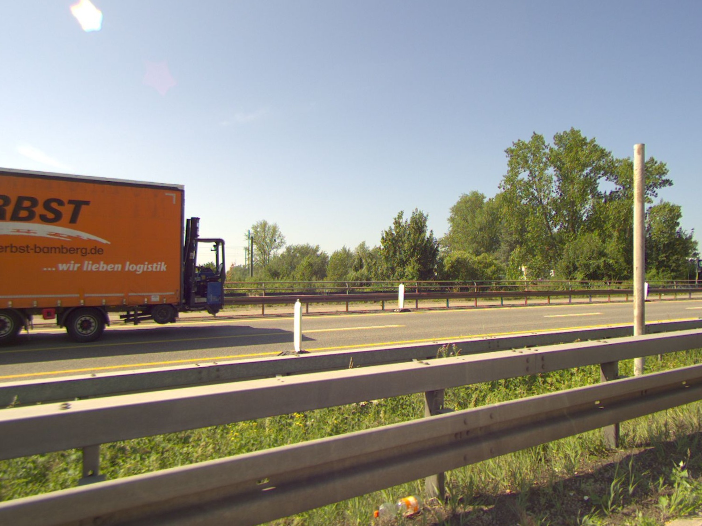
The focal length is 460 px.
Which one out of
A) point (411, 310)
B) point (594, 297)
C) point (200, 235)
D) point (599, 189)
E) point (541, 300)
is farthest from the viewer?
point (599, 189)

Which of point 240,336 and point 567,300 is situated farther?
point 567,300

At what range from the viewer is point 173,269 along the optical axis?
12506mm

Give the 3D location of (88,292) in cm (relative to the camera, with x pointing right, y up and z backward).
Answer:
(-665, -72, -1135)

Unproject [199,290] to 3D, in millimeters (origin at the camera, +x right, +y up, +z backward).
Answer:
(-4330, -764, -12919)

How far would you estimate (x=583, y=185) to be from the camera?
2029 inches

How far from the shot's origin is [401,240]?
108 feet

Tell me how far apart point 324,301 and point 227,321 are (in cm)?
886

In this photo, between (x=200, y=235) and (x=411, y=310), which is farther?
(x=411, y=310)

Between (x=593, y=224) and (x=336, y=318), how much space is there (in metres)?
47.9

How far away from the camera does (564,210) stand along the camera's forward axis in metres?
58.8

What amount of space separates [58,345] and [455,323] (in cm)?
1193

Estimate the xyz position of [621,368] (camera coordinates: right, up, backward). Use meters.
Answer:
(3.87, -1.46, -6.88)

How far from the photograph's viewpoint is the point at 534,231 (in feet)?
180

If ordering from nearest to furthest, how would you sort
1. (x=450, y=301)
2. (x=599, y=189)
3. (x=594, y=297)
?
(x=450, y=301) < (x=594, y=297) < (x=599, y=189)

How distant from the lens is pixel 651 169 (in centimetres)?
4937

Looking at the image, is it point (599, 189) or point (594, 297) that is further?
point (599, 189)

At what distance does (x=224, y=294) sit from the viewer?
13.4 metres

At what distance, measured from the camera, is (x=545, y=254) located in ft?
184

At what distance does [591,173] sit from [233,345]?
181ft

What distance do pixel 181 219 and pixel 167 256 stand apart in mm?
1069

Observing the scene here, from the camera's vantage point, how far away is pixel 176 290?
12.6 metres

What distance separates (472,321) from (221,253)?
914 cm
